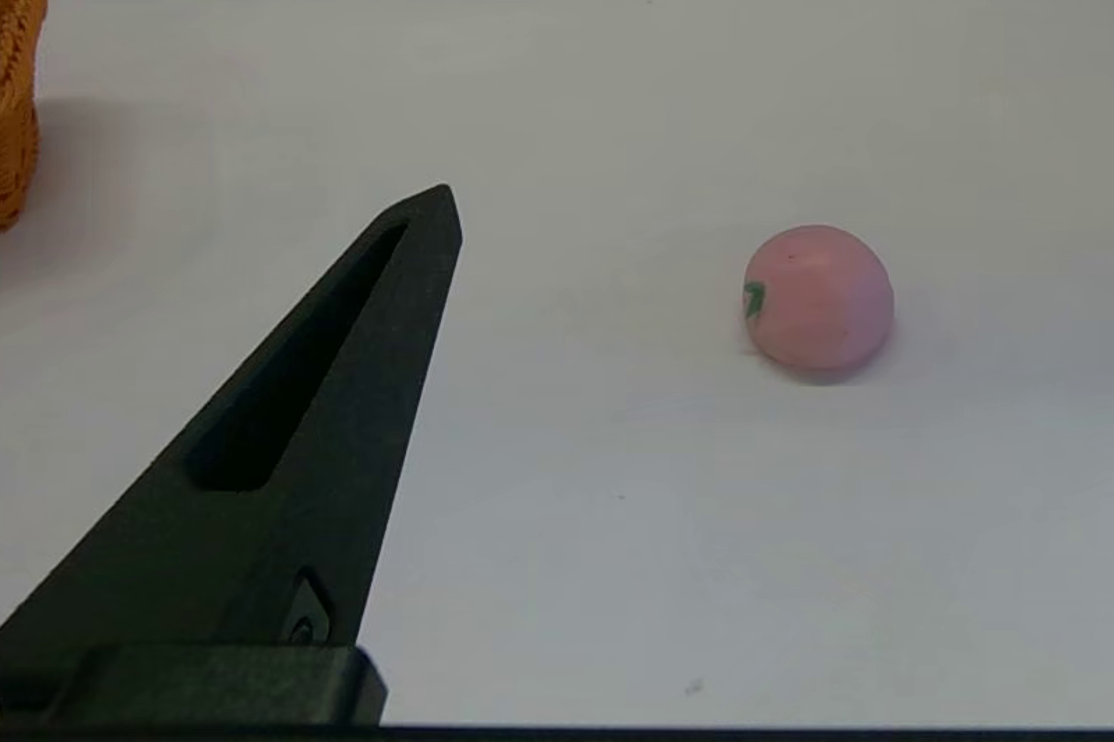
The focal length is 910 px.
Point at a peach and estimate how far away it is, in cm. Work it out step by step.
Position in the image: (819, 298)
Endpoints: (819, 225), (819, 380)
Size in pixels = 380 - 225 = 155 px
Real size ~ 7.0 cm
Depth = focal length * real size / size in pixels = 910 * 7.0 / 155 = 41.1 cm
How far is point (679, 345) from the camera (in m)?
0.429
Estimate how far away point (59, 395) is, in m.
0.414
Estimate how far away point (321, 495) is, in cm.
8.2
